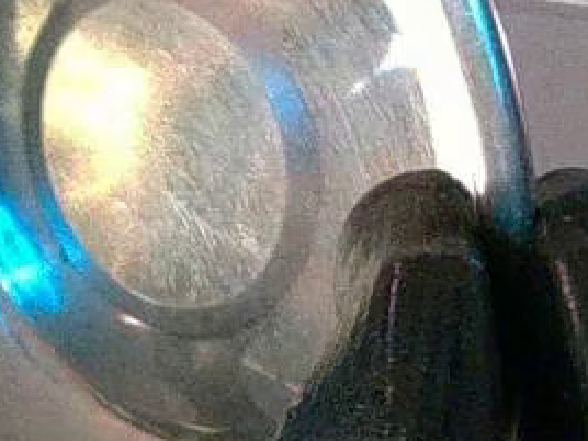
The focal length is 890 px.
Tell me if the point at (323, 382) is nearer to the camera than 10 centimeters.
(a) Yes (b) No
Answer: (a) Yes
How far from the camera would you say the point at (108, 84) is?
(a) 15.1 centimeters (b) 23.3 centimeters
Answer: (a) 15.1 centimeters
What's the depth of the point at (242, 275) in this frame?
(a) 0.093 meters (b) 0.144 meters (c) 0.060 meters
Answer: (b) 0.144 meters
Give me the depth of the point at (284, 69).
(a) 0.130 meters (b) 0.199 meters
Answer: (a) 0.130 meters
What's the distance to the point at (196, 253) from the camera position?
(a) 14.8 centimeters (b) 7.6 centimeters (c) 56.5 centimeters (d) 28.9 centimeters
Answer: (a) 14.8 centimeters
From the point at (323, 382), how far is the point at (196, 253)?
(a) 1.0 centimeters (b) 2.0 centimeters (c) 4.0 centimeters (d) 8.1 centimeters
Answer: (d) 8.1 centimeters
